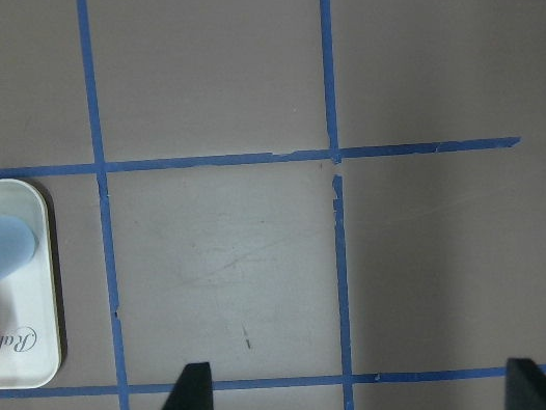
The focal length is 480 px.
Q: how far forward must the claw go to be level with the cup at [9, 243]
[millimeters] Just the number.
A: 309
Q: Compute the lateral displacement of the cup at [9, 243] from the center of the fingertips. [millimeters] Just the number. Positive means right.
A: -315
